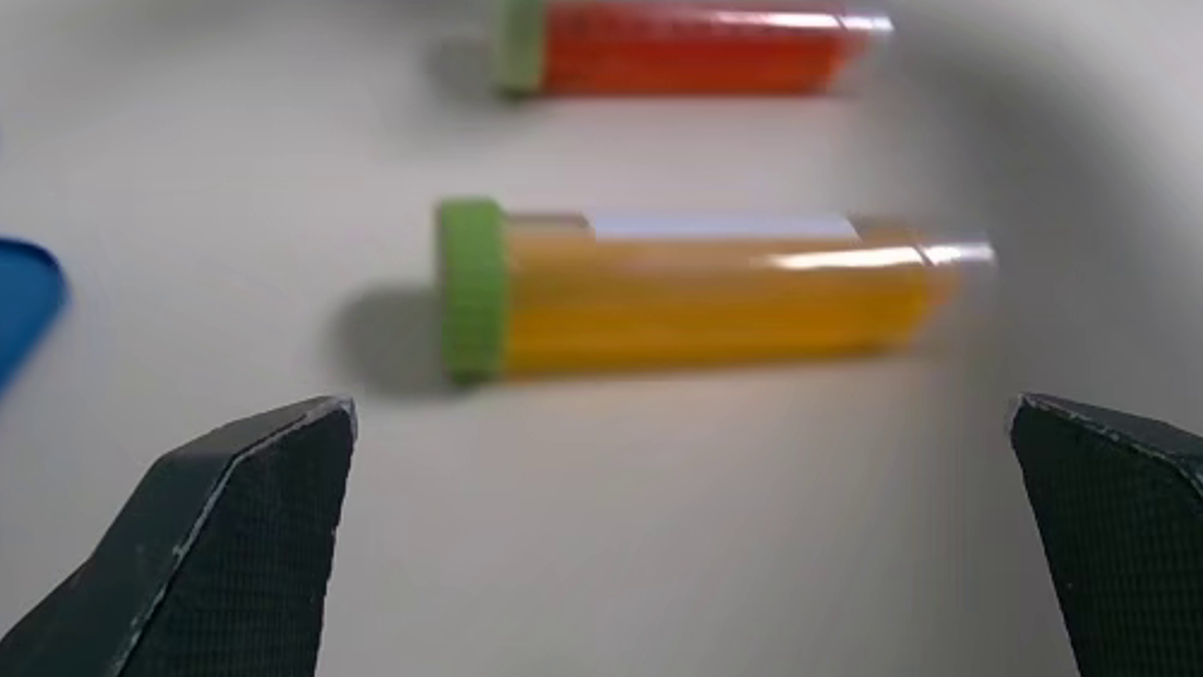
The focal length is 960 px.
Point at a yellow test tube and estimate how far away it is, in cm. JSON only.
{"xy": [572, 294], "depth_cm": 17.9}
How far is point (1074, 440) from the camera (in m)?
0.089
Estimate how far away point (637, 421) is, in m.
0.188
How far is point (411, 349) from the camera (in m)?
0.194
